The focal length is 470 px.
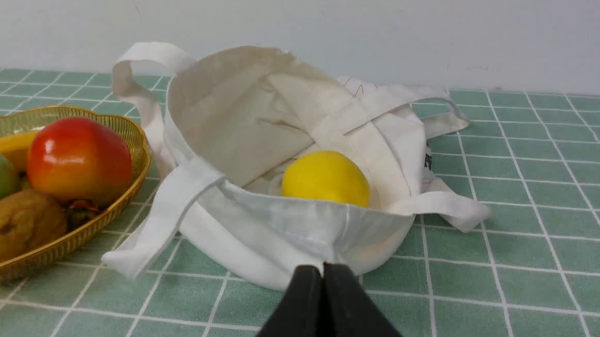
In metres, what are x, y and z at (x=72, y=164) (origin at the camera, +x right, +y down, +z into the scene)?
(-0.171, -0.003, 0.350)

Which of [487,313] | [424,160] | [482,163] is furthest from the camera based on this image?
[482,163]

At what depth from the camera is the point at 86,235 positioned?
13.84 inches

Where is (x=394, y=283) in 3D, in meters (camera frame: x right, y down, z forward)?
(0.071, 0.086, 0.351)

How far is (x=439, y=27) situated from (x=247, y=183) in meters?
0.360

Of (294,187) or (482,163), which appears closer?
(294,187)

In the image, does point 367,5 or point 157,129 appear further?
point 367,5

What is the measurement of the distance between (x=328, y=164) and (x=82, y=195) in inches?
7.57

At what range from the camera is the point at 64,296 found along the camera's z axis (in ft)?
1.085

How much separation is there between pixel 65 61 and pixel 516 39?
629 millimetres

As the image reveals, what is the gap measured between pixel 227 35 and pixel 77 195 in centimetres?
35.8

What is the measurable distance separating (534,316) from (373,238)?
127mm

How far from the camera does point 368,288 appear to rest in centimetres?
34.5

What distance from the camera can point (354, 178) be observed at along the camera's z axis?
0.368m

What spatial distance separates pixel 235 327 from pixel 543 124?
1.506ft

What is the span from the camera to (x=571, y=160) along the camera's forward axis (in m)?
0.506

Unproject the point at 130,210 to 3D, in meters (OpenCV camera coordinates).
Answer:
(-0.151, 0.037, 0.415)

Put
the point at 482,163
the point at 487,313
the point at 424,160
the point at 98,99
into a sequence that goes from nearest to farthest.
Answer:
the point at 487,313, the point at 424,160, the point at 482,163, the point at 98,99

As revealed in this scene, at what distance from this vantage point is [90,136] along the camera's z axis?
36.5 cm

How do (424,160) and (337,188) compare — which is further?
(424,160)

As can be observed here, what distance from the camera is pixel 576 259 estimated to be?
0.379m

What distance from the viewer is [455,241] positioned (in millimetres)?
391

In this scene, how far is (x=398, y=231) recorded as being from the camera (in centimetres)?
34.5
